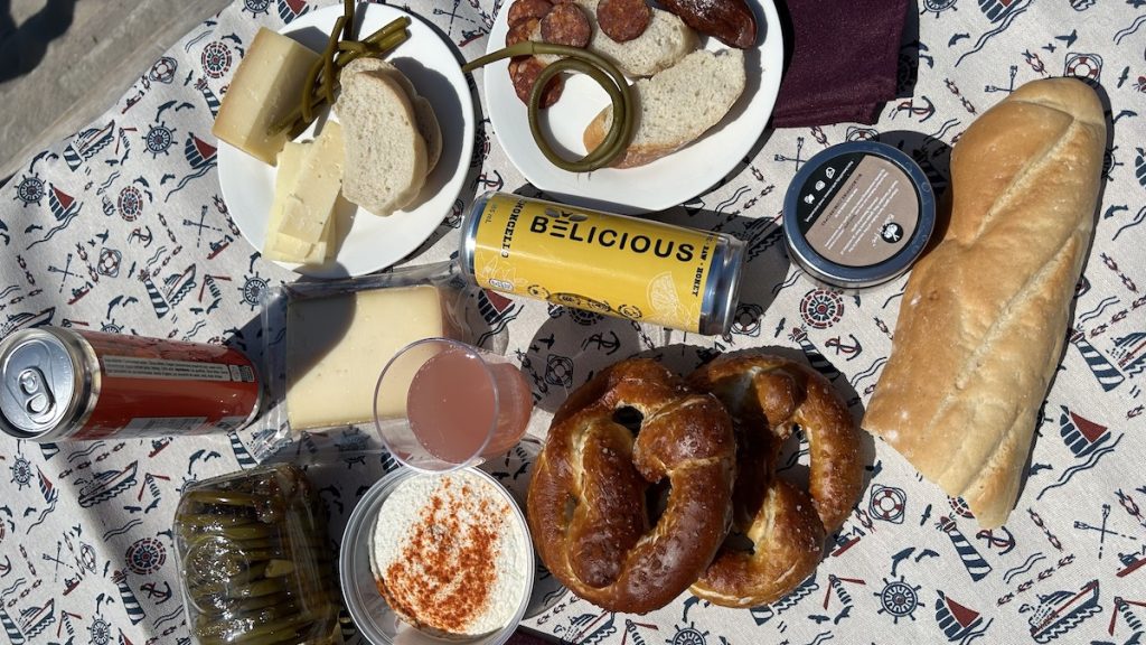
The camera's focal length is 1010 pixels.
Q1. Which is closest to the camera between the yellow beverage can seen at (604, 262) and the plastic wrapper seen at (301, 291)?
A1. The yellow beverage can

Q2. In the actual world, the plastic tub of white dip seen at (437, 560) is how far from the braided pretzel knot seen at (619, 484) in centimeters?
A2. 13.4 cm

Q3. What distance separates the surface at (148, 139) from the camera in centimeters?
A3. 64.8 cm

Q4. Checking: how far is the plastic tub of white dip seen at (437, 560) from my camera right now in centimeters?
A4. 58.1 cm

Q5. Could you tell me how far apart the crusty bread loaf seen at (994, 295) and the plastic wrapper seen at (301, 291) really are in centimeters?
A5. 39.6 cm

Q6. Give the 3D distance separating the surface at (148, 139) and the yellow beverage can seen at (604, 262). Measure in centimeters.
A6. 32.2 cm

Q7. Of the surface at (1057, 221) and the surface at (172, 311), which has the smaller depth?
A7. The surface at (1057, 221)

